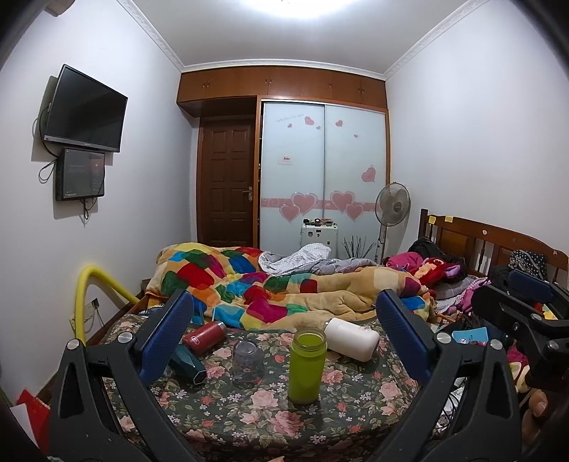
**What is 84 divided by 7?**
12

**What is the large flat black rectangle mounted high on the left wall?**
It is a flat-screen television.

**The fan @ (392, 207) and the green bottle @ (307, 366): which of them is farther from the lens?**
the fan

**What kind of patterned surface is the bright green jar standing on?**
A dark floral fabric

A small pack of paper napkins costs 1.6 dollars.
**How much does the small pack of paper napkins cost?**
1.6 dollars

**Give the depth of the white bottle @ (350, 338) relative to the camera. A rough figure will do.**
approx. 46 centimetres

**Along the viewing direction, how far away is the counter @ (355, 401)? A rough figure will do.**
approx. 33 centimetres

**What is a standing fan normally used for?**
It is used to move air and keep people cool.

